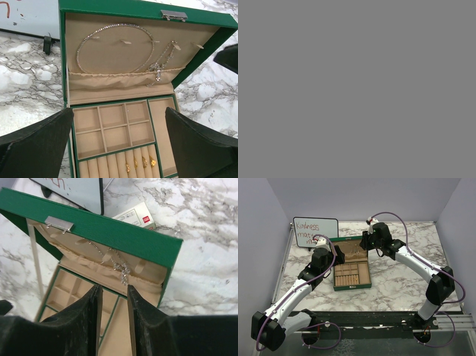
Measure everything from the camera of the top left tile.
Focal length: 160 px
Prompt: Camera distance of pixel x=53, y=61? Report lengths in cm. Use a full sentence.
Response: Pixel x=53, y=61 lies at roughly 34.2 cm from the camera.

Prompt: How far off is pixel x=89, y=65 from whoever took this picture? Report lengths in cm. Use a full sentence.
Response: Pixel x=89, y=65 lies at roughly 23.1 cm from the camera.

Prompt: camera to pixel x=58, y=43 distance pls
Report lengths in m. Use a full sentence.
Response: The camera is separated from pixel x=58, y=43 by 0.354 m.

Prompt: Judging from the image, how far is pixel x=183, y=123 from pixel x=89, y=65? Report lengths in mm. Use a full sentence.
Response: As the crow flies, pixel x=183, y=123 to pixel x=89, y=65 is 164 mm.

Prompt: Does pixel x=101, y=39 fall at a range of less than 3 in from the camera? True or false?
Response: false

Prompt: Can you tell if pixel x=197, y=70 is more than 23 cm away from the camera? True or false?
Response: true

